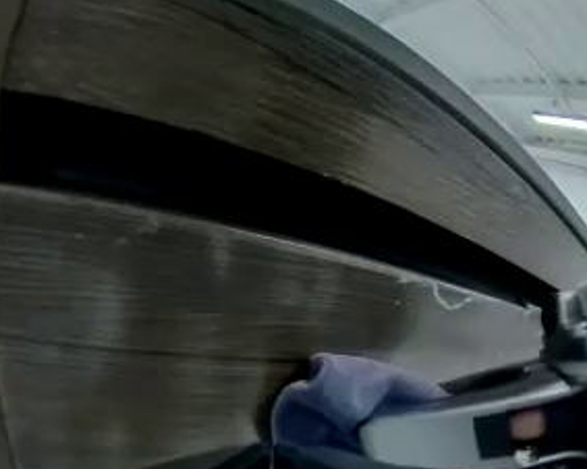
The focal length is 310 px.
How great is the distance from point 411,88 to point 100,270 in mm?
146

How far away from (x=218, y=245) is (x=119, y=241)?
37mm

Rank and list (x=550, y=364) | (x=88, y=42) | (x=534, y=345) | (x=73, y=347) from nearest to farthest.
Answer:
(x=88, y=42) < (x=73, y=347) < (x=550, y=364) < (x=534, y=345)

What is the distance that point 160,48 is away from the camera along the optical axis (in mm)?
91

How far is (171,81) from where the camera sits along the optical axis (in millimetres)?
96

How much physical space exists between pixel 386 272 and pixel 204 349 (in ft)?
0.323

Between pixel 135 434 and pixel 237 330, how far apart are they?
0.266 ft

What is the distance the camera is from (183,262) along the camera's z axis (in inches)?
4.51

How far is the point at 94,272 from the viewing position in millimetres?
101

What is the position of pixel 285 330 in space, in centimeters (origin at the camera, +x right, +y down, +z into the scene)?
(-0.4, 4.6, 14.4)

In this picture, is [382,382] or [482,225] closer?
[382,382]

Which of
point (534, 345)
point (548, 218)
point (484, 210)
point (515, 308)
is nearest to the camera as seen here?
point (484, 210)

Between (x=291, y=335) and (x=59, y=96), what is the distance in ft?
0.442

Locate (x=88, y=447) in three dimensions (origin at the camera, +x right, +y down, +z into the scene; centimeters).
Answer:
(-10.6, 10.7, 11.8)

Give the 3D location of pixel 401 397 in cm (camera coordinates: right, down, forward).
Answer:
(5.7, 8.1, 14.3)

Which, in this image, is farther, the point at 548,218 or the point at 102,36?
the point at 548,218

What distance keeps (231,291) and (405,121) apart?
10.5cm

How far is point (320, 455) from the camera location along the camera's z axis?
0.085 metres

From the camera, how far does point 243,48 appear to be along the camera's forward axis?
4.01 inches

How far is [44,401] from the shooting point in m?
0.103

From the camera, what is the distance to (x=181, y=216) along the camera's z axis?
11.0 centimetres

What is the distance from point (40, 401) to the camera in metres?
0.102
